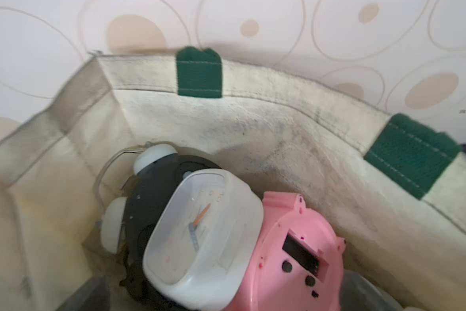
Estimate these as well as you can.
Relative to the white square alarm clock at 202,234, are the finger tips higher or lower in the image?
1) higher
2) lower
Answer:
2
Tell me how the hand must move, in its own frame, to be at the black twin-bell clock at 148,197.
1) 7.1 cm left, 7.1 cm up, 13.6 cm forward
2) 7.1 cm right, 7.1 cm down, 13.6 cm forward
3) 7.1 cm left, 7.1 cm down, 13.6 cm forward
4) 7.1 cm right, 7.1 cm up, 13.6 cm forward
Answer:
3
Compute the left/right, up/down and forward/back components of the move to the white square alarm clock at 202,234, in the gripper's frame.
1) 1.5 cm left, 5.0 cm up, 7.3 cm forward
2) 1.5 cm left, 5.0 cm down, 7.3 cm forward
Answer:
2
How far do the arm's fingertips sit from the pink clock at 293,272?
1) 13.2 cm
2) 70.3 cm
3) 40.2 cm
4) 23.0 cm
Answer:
1
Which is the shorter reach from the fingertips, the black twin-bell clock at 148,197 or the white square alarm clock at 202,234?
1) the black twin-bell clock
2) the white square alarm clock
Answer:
2
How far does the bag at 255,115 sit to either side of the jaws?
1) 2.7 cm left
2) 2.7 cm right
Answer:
2
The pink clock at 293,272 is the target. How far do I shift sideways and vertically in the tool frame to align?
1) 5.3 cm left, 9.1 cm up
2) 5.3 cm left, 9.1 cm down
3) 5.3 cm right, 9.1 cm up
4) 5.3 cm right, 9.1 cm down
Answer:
4
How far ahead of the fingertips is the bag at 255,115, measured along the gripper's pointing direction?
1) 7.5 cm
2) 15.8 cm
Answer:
2
